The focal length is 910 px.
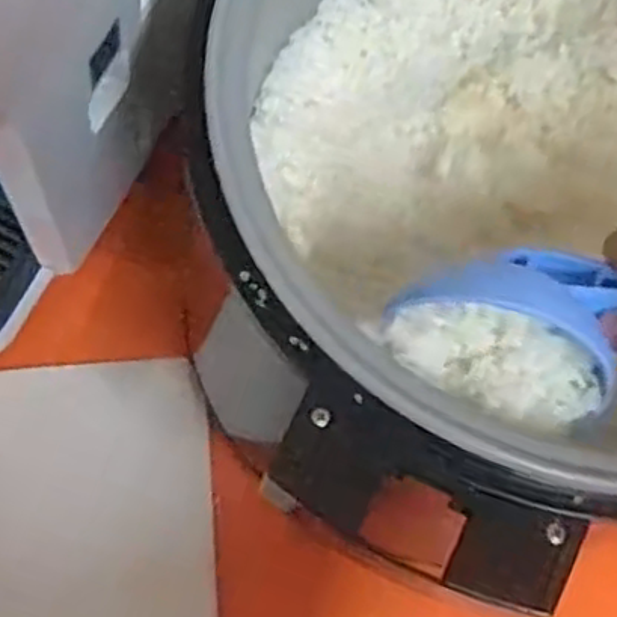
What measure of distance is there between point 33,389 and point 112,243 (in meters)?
0.138

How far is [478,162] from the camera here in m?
0.515

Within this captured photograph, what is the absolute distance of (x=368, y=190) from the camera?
1.824ft

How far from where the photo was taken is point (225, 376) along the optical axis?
66.0 cm

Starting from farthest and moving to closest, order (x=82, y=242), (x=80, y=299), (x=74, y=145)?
1. (x=80, y=299)
2. (x=82, y=242)
3. (x=74, y=145)

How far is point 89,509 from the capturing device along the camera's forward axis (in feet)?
2.105

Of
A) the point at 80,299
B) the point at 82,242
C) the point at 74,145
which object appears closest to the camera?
the point at 74,145

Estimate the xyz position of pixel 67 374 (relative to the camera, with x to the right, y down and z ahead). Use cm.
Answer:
(-17.8, 4.9, 65.0)

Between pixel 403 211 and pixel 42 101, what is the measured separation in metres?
0.216

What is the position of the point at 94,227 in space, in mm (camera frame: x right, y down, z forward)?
(-157, -59, 654)

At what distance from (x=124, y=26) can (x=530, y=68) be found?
22.3 cm

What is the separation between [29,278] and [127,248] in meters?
0.113

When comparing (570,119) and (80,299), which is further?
(80,299)

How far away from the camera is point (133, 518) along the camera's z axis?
2.121 ft

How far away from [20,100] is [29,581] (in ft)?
1.180

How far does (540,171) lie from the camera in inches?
20.02

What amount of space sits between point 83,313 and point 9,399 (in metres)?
0.102

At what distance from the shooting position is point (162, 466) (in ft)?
2.145

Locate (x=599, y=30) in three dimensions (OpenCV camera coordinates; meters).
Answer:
(0.154, -0.149, 0.532)

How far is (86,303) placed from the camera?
2.336 feet

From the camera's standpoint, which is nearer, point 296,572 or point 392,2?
point 392,2

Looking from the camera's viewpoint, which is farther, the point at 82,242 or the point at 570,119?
the point at 82,242

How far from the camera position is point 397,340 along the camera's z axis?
1.289 ft
